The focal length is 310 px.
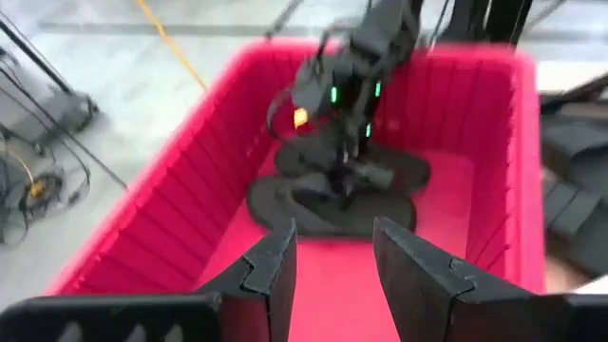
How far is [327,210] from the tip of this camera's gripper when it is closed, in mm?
393

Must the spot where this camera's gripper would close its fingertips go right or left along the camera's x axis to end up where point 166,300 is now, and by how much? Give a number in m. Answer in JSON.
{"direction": "left", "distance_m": 0.026}

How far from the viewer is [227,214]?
542 millimetres

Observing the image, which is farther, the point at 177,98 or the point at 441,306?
the point at 177,98

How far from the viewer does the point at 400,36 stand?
1.242 ft

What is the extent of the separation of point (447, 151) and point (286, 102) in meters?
0.311

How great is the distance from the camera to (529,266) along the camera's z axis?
0.792 feet

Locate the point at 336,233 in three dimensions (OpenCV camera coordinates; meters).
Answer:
(0.047, 0.091, 0.478)

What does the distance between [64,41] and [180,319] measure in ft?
14.853

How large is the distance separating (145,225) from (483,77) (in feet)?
1.583

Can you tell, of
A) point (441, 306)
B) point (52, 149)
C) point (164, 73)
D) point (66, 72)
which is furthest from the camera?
point (66, 72)

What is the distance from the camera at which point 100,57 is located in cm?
298.0

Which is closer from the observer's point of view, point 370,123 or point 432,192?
point 370,123

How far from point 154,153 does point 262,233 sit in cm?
171.9

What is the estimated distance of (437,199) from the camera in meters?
0.502

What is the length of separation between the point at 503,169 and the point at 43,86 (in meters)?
3.587

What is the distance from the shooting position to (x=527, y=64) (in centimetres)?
37.9

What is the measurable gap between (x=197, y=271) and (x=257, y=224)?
12.2 centimetres

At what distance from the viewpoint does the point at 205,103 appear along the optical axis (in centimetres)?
46.7

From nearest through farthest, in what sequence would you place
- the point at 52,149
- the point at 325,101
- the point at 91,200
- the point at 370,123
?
the point at 325,101 < the point at 370,123 < the point at 91,200 < the point at 52,149

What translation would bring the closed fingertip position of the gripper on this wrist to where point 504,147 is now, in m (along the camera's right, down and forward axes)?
(0.211, -0.049, 0.230)

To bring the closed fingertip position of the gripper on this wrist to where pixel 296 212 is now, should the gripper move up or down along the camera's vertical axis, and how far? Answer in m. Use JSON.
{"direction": "down", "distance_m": 0.041}

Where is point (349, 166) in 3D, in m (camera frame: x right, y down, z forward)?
(0.062, -0.011, 0.450)

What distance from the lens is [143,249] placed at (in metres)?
0.383

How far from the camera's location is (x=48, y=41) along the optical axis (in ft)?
11.313

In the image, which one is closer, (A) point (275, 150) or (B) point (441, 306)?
(B) point (441, 306)

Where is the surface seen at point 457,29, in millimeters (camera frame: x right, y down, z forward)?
(256, -245, 517)
